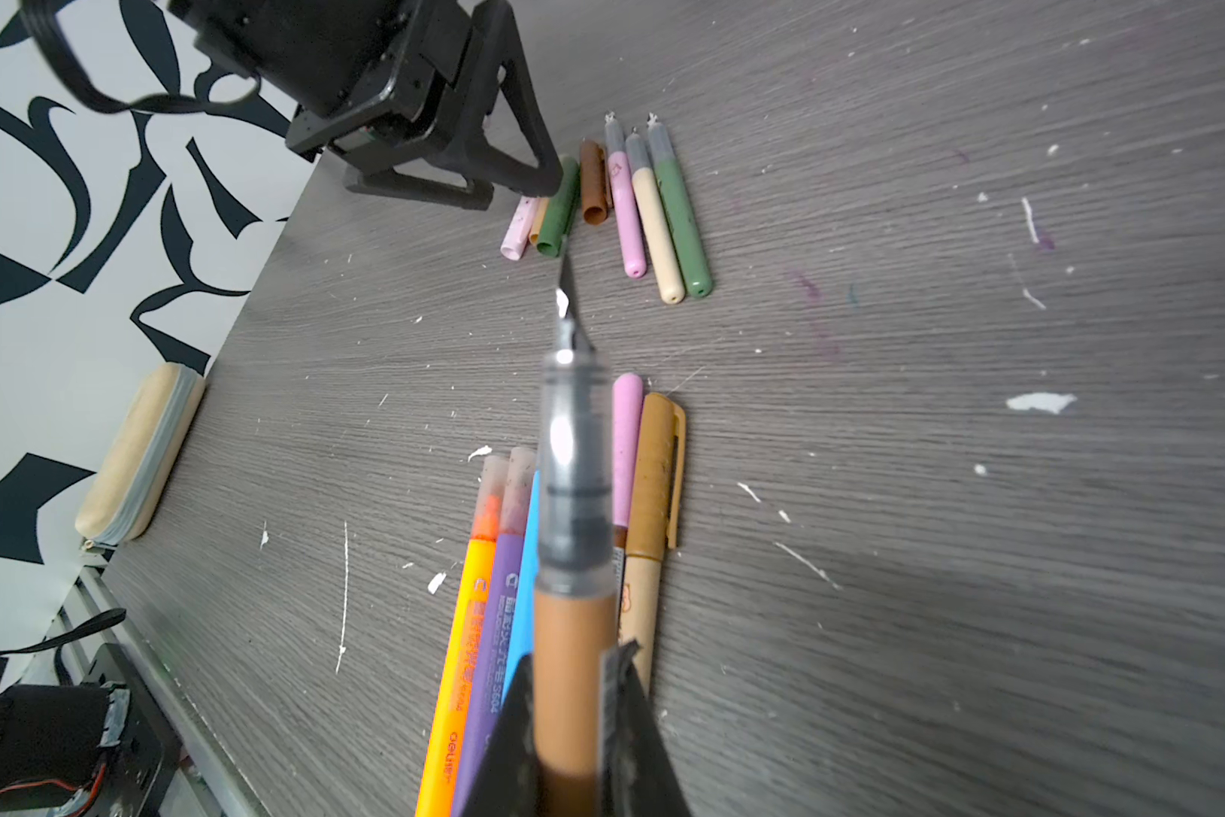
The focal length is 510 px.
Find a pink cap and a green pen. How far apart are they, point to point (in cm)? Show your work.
Pink cap: pixel (627, 386), depth ~ 20.3 cm
Green pen: pixel (556, 226), depth ~ 27.5 cm
Difference across the image ~ 8.8 cm
Depth difference = 27.5 - 20.3 = 7.2 cm
Straight-line distance = sqrt(difference across the image**2 + depth difference**2) = sqrt(8.8**2 + 7.2**2) = 11.4 cm
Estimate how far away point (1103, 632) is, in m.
0.111
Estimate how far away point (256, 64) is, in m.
0.172
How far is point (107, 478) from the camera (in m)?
0.510
